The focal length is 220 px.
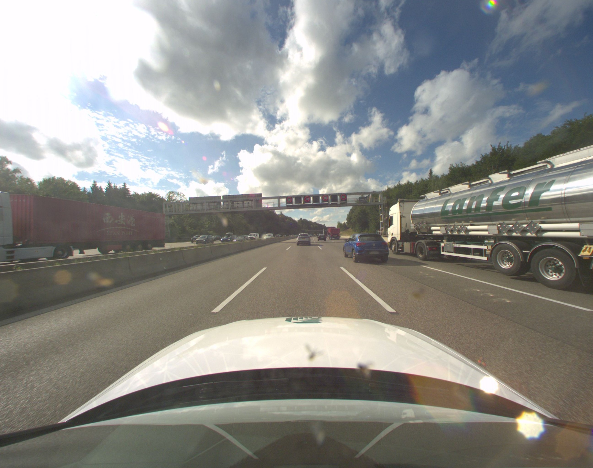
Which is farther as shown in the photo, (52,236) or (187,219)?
(187,219)

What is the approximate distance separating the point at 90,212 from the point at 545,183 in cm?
2487

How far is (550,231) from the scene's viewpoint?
6.06 meters

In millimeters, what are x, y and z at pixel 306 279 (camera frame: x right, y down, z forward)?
(214, 1553, 7517)

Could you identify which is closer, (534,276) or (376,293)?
(376,293)

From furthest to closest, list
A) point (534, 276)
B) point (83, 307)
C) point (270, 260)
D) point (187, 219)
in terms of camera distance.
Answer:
point (187, 219), point (270, 260), point (534, 276), point (83, 307)

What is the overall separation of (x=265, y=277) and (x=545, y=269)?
26.6 ft

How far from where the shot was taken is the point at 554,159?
21.4ft

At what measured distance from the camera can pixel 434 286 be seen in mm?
6163

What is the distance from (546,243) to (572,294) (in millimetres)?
1492

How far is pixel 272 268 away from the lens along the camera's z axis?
992 centimetres

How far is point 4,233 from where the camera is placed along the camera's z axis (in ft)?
38.7

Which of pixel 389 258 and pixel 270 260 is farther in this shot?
pixel 270 260

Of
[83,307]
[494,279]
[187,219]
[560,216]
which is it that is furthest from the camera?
[187,219]

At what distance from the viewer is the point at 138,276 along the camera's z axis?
7997mm

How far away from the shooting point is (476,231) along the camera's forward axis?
28.2 ft

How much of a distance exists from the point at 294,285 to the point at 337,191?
41.9 metres

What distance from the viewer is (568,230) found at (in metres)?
5.58

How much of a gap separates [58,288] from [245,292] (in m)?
4.57

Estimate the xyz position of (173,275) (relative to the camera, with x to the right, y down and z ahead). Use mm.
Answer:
(-4924, 1628, 8621)

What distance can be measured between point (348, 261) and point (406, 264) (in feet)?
9.30

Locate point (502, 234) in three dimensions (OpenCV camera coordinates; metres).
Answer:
(6.82, 0.07, 7.52)

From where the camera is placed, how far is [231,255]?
665 inches
